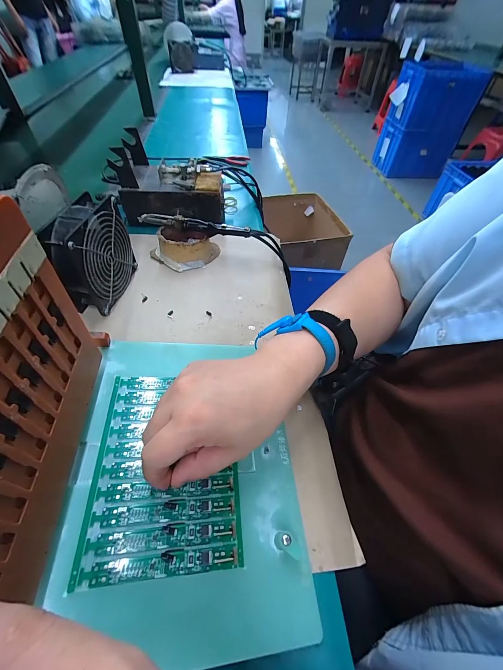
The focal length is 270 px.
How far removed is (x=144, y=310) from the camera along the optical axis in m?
0.394

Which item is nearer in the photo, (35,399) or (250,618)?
(35,399)

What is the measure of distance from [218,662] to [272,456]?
137 mm

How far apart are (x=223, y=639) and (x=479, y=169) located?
2.408 m

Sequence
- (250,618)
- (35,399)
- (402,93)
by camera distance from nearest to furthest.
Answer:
(35,399) → (250,618) → (402,93)

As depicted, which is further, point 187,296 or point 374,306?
point 187,296

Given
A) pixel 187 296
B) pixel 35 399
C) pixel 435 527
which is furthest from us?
pixel 187 296

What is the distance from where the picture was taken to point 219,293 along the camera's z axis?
423 millimetres

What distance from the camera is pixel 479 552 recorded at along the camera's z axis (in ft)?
0.621

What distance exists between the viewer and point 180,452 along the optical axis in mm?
193

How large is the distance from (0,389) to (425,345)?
0.330 meters

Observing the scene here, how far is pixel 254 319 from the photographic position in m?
0.388

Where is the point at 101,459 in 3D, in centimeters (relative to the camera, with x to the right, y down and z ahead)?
(-13.0, 10.8, 23.7)

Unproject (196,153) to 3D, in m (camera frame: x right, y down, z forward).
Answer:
(-0.166, -0.551, 0.832)

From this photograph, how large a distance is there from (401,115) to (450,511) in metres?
2.804

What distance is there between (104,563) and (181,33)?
232.9 cm

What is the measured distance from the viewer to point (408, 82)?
1.963 metres

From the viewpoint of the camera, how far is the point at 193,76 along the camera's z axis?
152.8 cm

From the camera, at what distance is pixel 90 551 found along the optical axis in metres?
0.198

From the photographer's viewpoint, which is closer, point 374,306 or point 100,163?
point 374,306

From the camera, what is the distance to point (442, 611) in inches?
8.84

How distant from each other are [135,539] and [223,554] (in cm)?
6.8

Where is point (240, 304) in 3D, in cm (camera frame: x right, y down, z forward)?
(-1.6, -4.6, 40.7)
